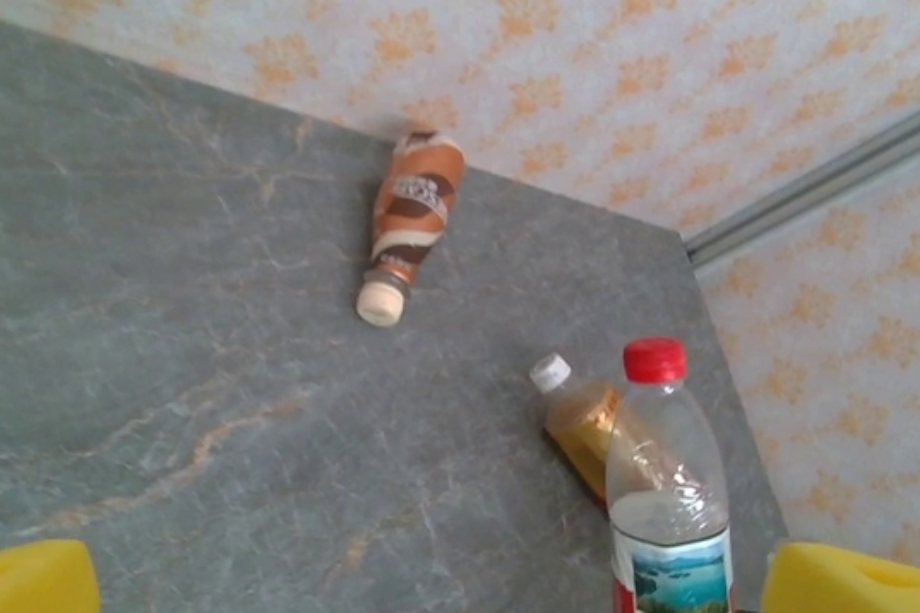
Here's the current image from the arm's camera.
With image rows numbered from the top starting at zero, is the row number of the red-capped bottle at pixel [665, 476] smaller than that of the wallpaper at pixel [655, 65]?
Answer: no
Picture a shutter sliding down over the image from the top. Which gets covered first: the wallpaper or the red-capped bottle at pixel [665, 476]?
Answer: the wallpaper
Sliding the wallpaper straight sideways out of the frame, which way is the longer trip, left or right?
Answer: left
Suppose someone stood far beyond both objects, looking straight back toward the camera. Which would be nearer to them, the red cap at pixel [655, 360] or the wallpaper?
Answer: the wallpaper
